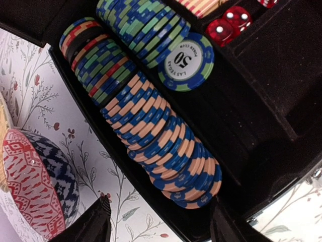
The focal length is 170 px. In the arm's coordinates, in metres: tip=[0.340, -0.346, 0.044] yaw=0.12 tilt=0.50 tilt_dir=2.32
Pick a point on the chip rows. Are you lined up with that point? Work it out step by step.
Chip rows: pixel (161, 136)
Spot straight below the gripper: (165, 197)
Error right in the image: about 0.001 m
Error up in the image: about 0.042 m
Image right, in the arm's axes = (cos(yaw), sin(yaw)) = (cos(0.12), sin(0.12)) = (0.993, 0.120)
Image up, in the arm's axes = (-sin(yaw), cos(yaw)) = (-0.120, 0.993)
Move = error right * image right + error up * image up = 0.001 * (0.993, 0.120) + 0.042 * (-0.120, 0.993) = (-0.004, 0.042) m
Target = tip + move = (0.340, -0.346) + (-0.004, 0.042) = (0.336, -0.304) m
Length of the move = sqrt((-0.004)^2 + 0.042^2) = 0.042 m
Lined up (within 0.02 m)? 0.042 >= 0.02, so no
